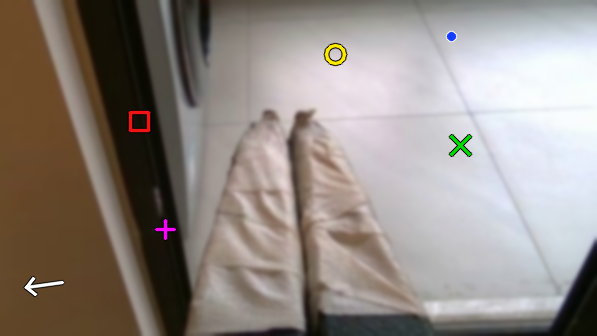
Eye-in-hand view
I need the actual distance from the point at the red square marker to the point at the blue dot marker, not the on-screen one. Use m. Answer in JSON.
{"estimate_m": 1.46}
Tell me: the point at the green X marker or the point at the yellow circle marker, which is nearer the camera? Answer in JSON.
{"estimate": "point at the green X marker"}
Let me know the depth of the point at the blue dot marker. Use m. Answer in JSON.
{"estimate_m": 1.82}
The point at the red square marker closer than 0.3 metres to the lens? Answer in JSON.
{"estimate": false}
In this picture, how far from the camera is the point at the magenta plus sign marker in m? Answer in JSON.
{"estimate_m": 0.66}
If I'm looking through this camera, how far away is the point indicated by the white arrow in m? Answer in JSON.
{"estimate_m": 0.51}
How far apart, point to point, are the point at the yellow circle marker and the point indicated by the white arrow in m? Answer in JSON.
{"estimate_m": 1.38}
